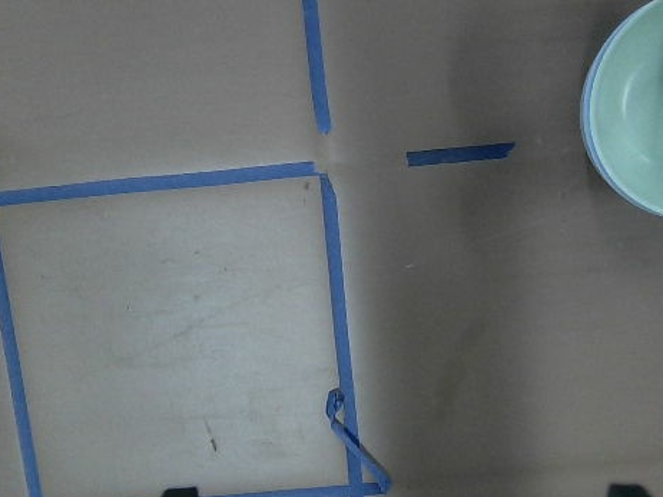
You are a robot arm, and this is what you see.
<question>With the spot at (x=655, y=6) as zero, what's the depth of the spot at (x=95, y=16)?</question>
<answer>7.8 cm.</answer>
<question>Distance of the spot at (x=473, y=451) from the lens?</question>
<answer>48.4 cm.</answer>
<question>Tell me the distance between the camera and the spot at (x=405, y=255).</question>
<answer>46.4 cm.</answer>
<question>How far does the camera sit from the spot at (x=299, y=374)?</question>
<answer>48.1 cm.</answer>
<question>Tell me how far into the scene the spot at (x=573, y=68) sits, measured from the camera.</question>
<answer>44.1 cm.</answer>
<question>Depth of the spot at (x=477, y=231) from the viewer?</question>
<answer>46.0 cm.</answer>
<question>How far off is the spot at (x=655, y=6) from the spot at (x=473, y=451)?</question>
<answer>32.0 cm.</answer>
